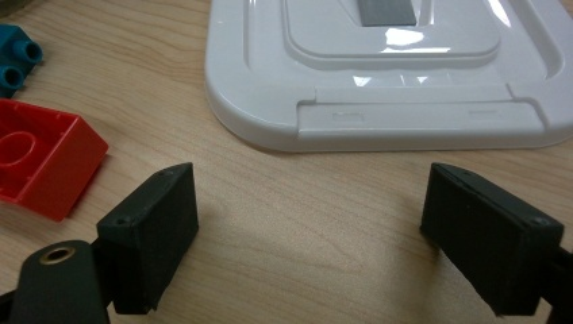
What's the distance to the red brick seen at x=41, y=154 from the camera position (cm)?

9 centimeters or so.

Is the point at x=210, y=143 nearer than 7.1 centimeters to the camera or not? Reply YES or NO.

NO

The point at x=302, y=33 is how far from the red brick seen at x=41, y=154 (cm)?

Somewhere around 11 centimeters.

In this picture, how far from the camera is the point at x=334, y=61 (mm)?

Looks like 127 millimeters.

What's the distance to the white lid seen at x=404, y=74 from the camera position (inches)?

Somewhere near 5 inches.

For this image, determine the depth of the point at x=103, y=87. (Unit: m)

About 0.13 meters.

